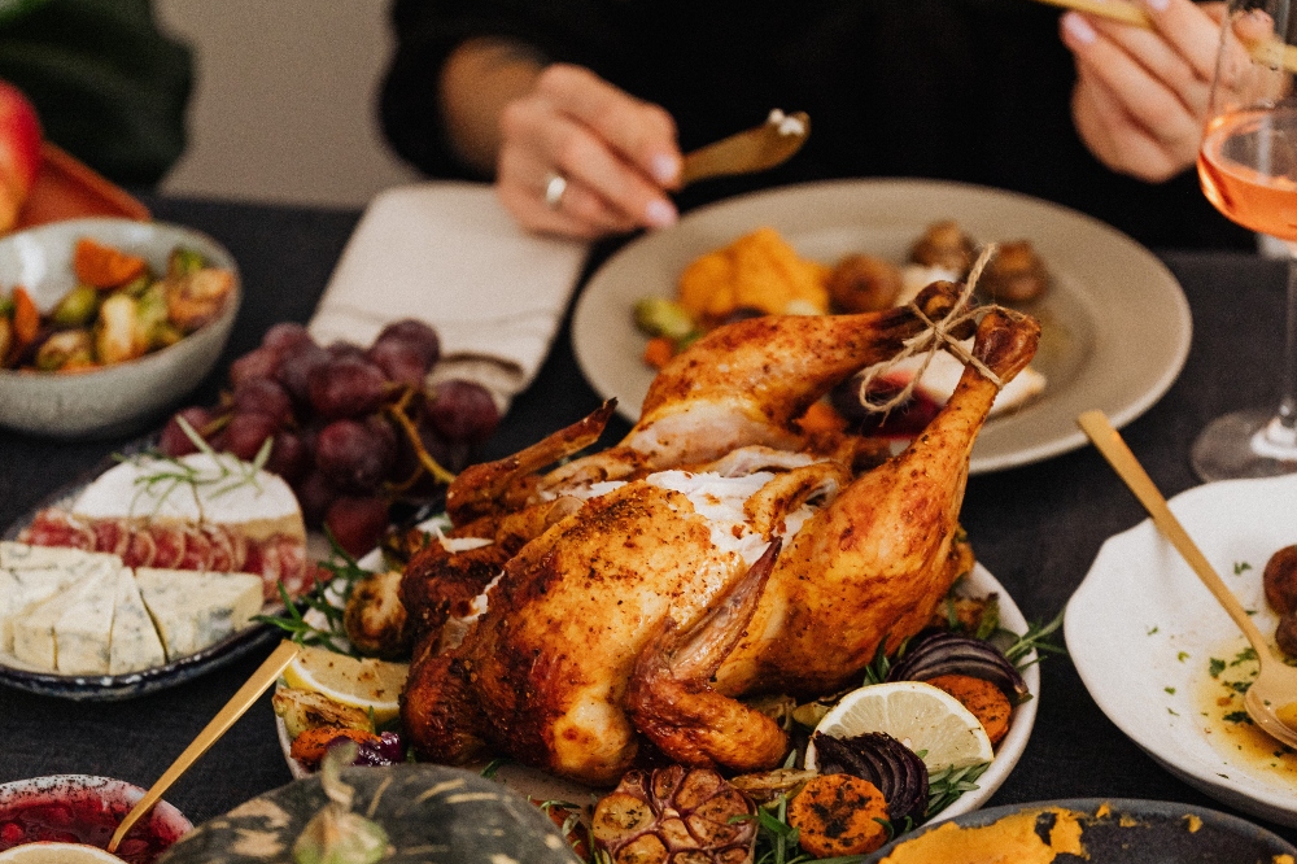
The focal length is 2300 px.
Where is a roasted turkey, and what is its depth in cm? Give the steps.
Pixel: (691, 555)
Endpoints: (406, 723), (1036, 340)
Apparent size = √((1036 - 406)² + (723 - 340)²) = 737 px
Physical size ≈ 26.5 cm
Depth = focal length · physical size / apparent size = 2300 · 26.5 / 737 = 82.7 cm
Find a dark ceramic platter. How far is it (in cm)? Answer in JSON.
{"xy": [104, 681], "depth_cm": 89.3}
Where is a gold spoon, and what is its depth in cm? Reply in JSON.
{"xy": [1279, 683], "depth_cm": 85.0}
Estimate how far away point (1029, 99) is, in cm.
137.7
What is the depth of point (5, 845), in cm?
78.9
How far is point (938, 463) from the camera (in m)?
0.823
